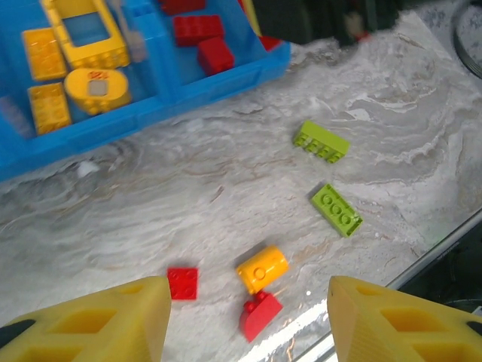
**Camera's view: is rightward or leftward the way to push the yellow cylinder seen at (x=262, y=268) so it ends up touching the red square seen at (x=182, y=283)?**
leftward

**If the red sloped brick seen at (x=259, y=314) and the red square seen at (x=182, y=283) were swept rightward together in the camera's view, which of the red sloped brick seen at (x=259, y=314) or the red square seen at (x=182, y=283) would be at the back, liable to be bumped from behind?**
the red square

